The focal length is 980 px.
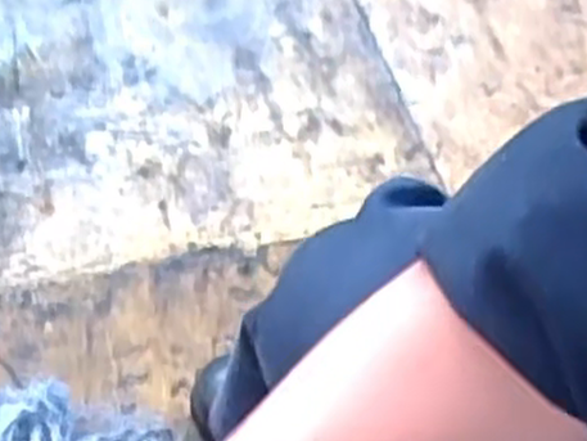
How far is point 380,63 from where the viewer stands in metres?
1.080

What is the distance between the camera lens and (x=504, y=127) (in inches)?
41.05

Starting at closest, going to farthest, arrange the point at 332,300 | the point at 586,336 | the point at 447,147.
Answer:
the point at 586,336 → the point at 332,300 → the point at 447,147

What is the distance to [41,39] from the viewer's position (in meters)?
1.120

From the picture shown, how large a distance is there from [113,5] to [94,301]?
15.86 inches

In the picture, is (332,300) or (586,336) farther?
(332,300)

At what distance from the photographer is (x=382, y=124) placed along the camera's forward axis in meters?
1.035

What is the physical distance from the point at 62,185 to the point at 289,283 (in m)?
0.622

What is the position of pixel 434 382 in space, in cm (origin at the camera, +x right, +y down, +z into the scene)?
(4.2, 4.9, 30.3)

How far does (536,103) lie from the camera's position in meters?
1.056

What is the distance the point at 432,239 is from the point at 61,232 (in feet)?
2.258

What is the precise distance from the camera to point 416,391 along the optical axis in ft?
0.994

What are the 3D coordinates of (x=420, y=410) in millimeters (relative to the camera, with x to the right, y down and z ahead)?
(38, 57, 303)

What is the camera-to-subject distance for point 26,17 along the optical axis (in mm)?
1143

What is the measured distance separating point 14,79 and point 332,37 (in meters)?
0.361

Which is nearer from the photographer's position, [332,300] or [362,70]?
[332,300]

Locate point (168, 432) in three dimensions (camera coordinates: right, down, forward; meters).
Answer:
(-0.104, 0.177, 0.819)

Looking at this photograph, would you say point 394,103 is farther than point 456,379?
Yes

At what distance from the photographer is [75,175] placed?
998 mm

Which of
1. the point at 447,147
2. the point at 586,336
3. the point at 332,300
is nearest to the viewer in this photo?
the point at 586,336

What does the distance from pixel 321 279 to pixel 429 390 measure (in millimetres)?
99

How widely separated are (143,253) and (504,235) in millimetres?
688

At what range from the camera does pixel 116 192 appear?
3.238 feet
